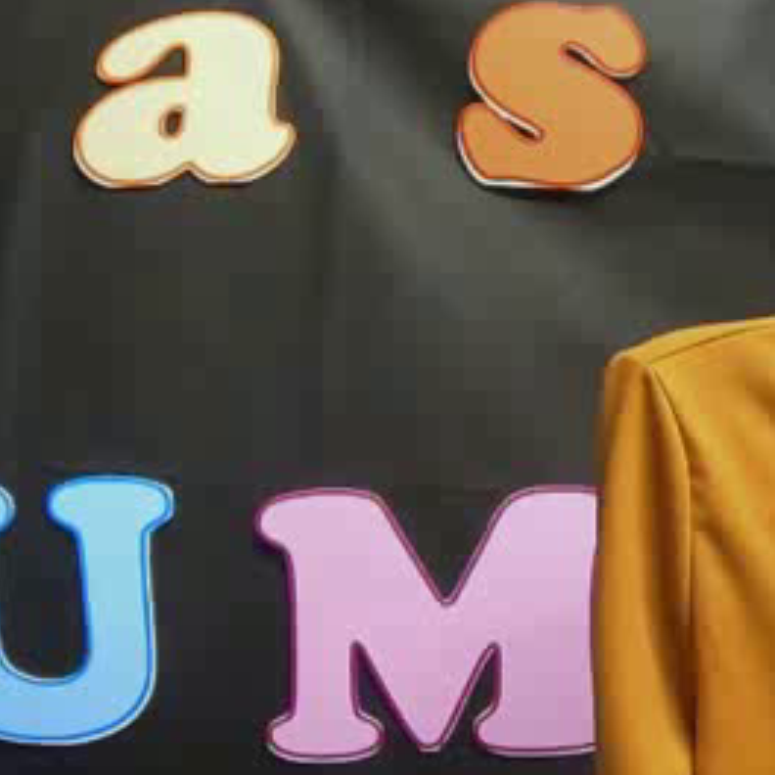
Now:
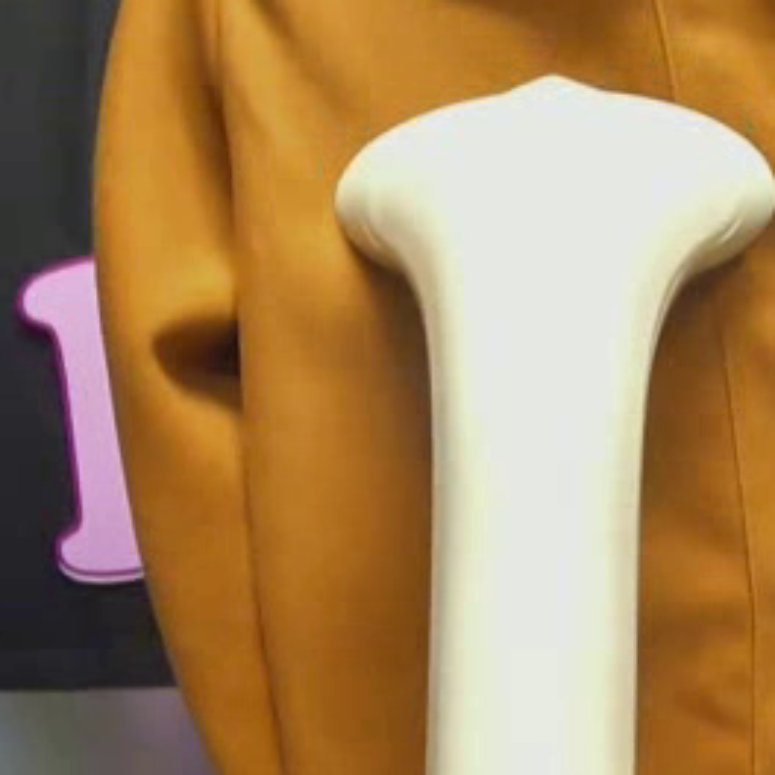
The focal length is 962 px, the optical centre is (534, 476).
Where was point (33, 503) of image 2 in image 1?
[251, 692]
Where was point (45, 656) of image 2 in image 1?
out of view
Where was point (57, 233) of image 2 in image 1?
[295, 461]
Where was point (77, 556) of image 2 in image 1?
[287, 739]
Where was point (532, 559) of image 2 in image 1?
out of view
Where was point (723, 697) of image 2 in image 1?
out of view
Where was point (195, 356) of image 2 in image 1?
out of view
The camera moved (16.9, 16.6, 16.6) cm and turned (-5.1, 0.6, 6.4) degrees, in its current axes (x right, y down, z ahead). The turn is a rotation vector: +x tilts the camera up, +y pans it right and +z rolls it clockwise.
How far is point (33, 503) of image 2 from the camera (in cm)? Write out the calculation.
Same point in image 1: (251, 692)
Lens distortion: too large to triangulate
Estimated depth ≈ 75.8 cm
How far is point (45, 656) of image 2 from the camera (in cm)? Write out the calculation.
Same point in image 1: out of view, so can't triangulate
Estimated depth ≈ 76.4 cm
